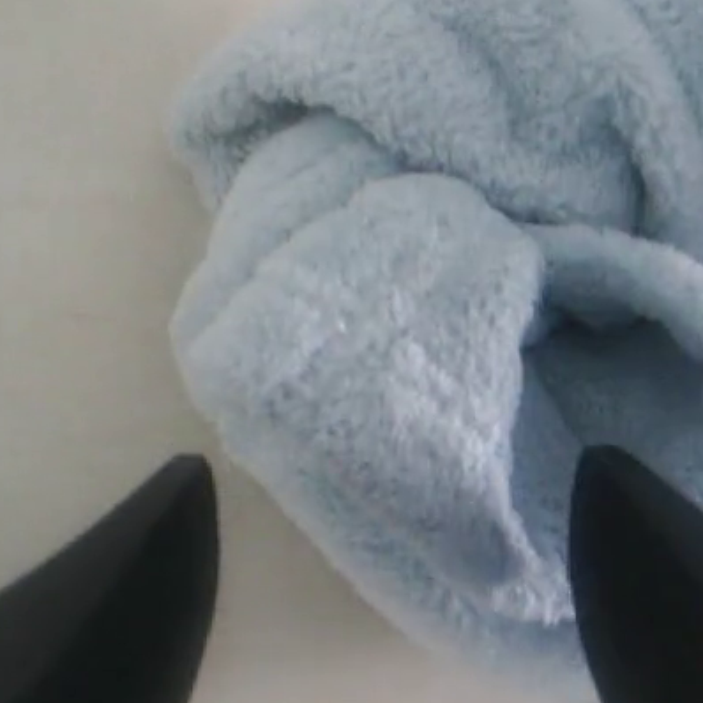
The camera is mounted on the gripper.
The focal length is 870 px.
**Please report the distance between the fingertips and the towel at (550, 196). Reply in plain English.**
approx 71 mm

